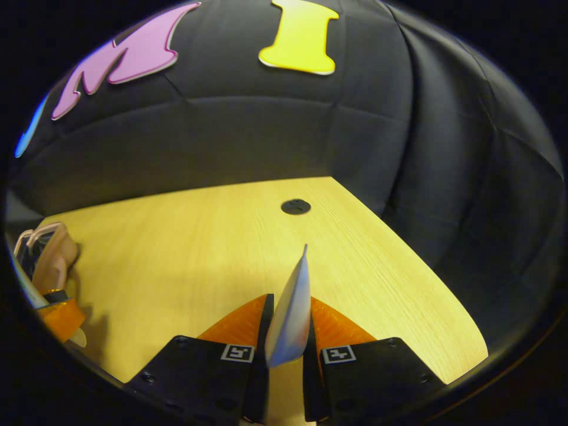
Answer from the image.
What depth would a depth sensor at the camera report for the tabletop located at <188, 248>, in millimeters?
246 millimeters
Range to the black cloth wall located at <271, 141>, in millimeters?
376 millimeters
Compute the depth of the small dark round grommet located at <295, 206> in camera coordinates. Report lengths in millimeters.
349 millimeters
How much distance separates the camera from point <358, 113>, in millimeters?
366 millimeters
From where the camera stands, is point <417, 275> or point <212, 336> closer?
Point <212, 336>
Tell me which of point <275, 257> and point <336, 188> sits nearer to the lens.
Point <275, 257>
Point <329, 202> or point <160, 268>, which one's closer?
Point <160, 268>
